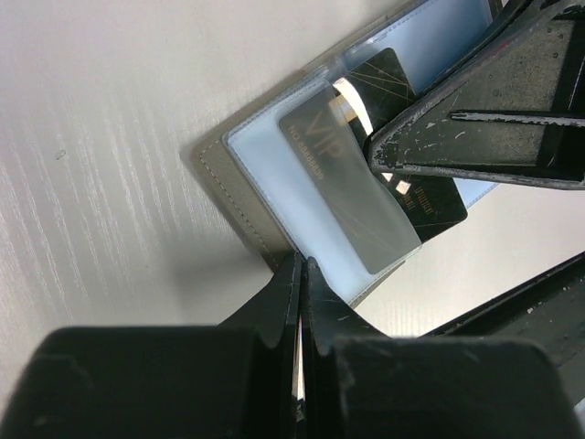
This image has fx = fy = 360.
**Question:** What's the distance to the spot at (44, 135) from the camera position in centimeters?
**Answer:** 10

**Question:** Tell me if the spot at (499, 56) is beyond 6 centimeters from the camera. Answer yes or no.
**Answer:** Yes.

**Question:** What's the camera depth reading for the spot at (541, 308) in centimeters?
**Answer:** 26

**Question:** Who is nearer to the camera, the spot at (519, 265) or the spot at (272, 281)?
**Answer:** spot at (272, 281)

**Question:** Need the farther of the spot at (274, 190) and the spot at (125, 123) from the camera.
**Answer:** spot at (274, 190)

